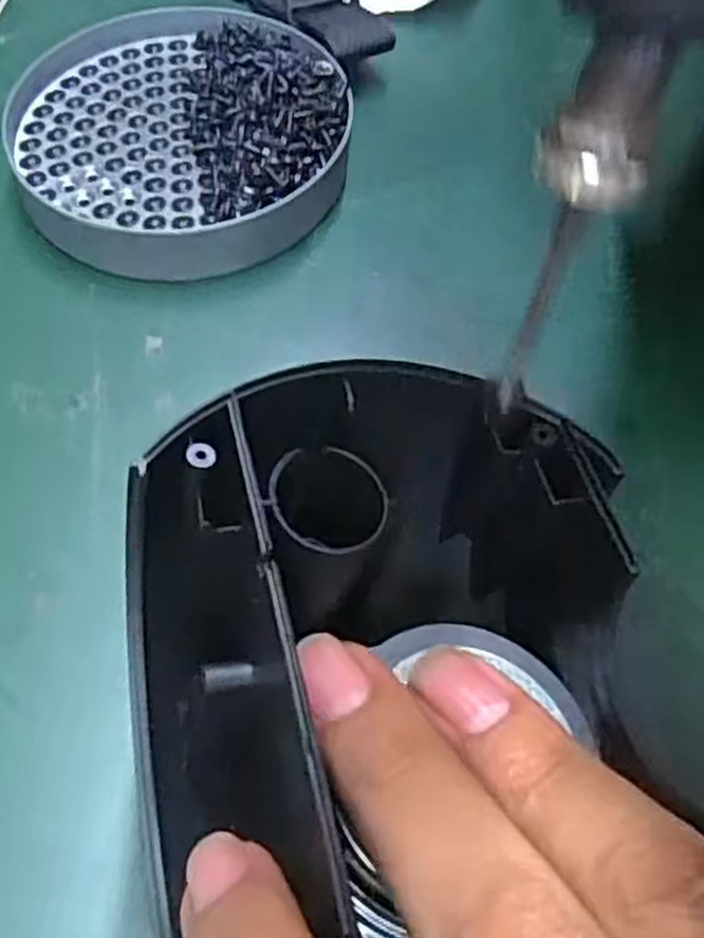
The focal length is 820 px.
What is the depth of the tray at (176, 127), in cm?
27.6
